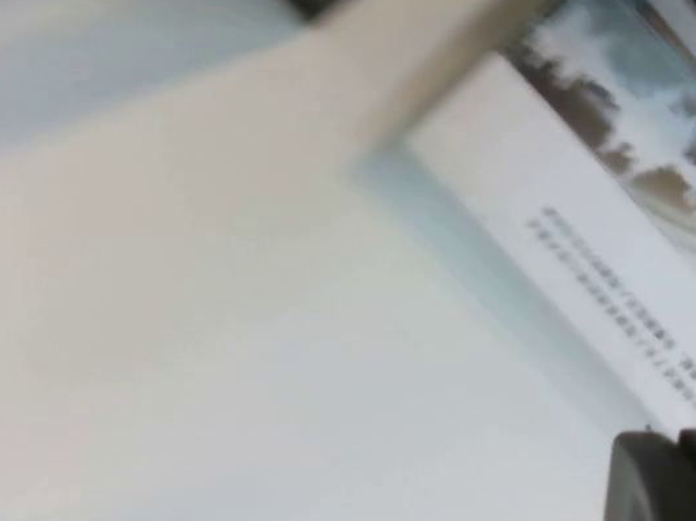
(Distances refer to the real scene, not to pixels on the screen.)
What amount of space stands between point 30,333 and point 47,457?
0.126 ft

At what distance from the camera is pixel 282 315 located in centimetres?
23.0

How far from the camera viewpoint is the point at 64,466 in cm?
24.0

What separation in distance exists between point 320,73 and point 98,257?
0.084 metres

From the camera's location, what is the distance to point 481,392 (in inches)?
8.89

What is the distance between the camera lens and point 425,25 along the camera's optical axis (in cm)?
22.2

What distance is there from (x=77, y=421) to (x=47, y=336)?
27mm

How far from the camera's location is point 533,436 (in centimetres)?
22.5

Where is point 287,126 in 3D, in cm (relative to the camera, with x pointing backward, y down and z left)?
(-22.6, -3.8, 1.7)

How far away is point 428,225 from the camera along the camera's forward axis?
0.224m

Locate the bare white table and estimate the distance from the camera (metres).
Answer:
(205, 397), 0.234 metres

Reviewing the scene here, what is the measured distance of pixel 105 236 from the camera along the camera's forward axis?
9.18 inches

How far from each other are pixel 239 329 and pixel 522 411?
86 millimetres

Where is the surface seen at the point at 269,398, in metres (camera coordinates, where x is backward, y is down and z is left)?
(-0.232, 0.041, 0.023)

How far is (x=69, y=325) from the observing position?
0.236 meters
